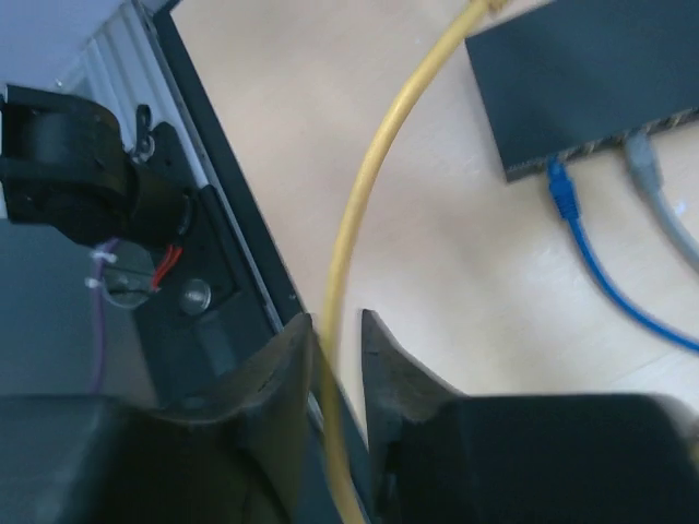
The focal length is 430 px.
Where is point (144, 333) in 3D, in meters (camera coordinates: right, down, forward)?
(-0.184, 0.061, 0.381)

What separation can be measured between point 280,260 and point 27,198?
16.5 cm

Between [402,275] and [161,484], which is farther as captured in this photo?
[402,275]

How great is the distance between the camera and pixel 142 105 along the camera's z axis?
425 mm

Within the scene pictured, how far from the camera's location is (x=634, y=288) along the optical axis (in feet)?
0.787

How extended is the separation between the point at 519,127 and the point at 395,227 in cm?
10.1

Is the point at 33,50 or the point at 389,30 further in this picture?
the point at 33,50

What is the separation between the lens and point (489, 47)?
0.910 feet

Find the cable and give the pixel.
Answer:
(371, 164)

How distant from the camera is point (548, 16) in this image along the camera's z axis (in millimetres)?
265

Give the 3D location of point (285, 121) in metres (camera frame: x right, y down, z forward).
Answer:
(-0.055, -0.120, 0.362)

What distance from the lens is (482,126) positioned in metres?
0.293

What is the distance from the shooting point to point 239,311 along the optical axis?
340mm

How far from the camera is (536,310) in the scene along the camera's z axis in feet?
0.846

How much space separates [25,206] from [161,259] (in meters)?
0.128

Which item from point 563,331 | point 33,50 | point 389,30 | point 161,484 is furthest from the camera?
point 33,50

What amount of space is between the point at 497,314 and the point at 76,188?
10.59 inches

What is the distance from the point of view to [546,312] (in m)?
0.256
